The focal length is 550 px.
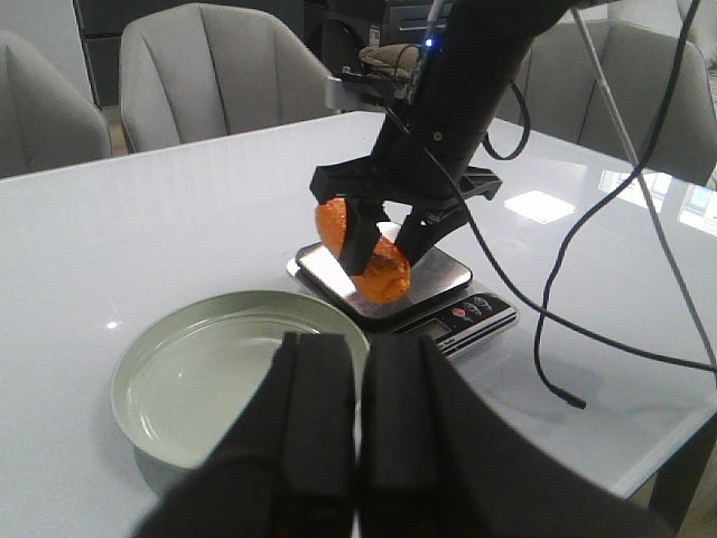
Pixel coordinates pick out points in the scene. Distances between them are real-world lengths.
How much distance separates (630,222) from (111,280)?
0.632 m

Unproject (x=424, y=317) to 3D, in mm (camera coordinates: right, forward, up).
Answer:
(58, 494, -66)

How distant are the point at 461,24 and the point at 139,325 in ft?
1.259

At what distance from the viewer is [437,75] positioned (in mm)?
340

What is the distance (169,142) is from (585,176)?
799 mm

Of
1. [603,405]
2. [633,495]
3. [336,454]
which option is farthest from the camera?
[603,405]

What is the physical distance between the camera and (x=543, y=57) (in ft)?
3.790

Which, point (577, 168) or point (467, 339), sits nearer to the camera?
point (467, 339)

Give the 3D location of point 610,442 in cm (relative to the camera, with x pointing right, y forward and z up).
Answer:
(18.7, 41.4, -14.8)

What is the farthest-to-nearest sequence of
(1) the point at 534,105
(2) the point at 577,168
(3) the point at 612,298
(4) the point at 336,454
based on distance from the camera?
(1) the point at 534,105 > (2) the point at 577,168 > (3) the point at 612,298 > (4) the point at 336,454

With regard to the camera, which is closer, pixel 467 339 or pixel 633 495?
pixel 633 495

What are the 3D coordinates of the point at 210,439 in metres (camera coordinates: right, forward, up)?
(-0.105, 0.388, -0.137)

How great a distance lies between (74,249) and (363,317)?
14.40 inches

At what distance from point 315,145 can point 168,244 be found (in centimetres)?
36.6

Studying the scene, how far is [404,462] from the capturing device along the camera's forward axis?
7.9 cm

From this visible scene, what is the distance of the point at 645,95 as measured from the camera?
3.636ft

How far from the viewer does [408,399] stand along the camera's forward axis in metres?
0.092

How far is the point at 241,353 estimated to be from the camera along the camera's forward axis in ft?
1.545

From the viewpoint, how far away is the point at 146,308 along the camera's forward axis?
1.758ft

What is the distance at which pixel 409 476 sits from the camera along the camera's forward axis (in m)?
0.077

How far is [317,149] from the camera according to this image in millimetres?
917

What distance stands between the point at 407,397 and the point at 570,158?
901 mm
